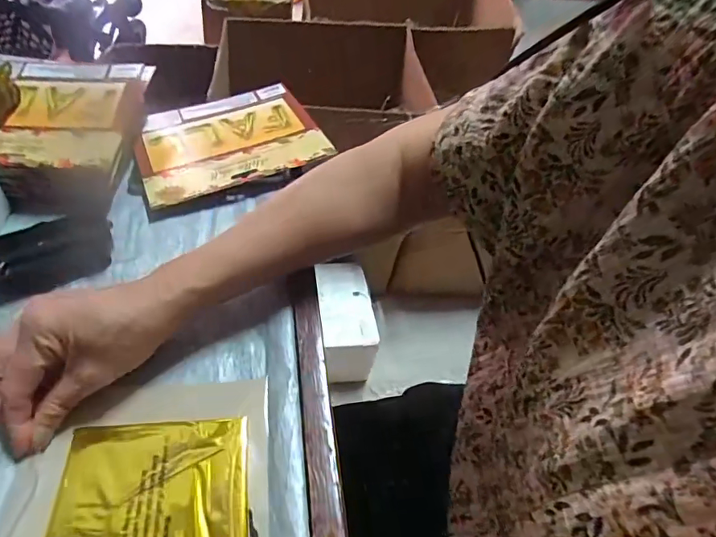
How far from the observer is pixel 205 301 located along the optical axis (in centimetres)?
32.9

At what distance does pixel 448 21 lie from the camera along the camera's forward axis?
193.2 centimetres

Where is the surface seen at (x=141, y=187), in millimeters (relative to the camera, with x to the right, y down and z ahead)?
(-221, -82, 454)

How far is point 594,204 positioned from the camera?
0.288 meters

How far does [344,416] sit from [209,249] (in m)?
0.290

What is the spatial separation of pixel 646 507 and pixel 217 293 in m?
0.255

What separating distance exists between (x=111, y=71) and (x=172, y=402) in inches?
14.86

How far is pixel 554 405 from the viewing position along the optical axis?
0.273 meters

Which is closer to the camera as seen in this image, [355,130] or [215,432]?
[215,432]

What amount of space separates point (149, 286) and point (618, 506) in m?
0.280

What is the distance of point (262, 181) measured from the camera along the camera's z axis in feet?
1.543

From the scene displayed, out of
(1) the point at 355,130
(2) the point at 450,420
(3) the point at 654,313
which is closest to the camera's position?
(3) the point at 654,313

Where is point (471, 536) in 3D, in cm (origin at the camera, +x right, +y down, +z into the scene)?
(7.2, 18.1, 34.5)

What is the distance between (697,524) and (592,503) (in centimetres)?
4.1

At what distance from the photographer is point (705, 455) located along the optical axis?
0.209 m

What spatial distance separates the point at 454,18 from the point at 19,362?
2.034 metres

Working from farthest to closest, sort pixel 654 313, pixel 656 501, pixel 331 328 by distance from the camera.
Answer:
1. pixel 331 328
2. pixel 654 313
3. pixel 656 501

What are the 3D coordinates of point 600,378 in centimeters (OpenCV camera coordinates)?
(11.2, 5.2, 25.5)

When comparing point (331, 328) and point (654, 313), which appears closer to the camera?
point (654, 313)

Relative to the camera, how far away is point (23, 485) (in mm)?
280

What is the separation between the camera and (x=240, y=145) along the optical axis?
1.628 ft

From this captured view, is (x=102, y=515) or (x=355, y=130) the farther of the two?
(x=355, y=130)

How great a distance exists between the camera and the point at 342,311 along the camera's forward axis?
1.104m
